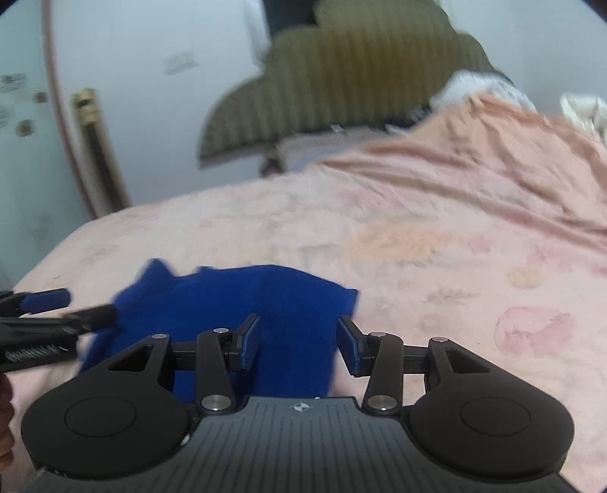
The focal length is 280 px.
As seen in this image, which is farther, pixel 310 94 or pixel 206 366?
pixel 310 94

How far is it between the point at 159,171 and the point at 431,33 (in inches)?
66.50

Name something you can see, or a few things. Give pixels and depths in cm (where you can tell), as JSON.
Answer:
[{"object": "pink bedspread", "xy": [454, 245], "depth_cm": 27.1}, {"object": "blue garment", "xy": [266, 303]}]

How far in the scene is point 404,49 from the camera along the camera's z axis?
1135 mm

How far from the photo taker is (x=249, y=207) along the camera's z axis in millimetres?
479

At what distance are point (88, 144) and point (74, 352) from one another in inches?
49.69

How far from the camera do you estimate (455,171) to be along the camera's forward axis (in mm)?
388

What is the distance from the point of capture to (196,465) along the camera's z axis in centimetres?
3.7

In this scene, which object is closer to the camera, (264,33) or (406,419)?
(406,419)

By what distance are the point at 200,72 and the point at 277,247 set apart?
125.2 cm

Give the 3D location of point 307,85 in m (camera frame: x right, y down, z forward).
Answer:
(0.029, -0.816, 1.184)

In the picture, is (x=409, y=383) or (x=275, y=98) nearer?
(x=409, y=383)

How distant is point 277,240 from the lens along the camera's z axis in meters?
0.358

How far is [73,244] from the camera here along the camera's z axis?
560 mm

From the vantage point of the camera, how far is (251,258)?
1.100ft

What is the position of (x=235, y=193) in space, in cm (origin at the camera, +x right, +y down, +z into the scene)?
(-13.6, -12.6, 56.1)

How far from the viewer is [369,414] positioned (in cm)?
5.5

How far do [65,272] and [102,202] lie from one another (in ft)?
2.798
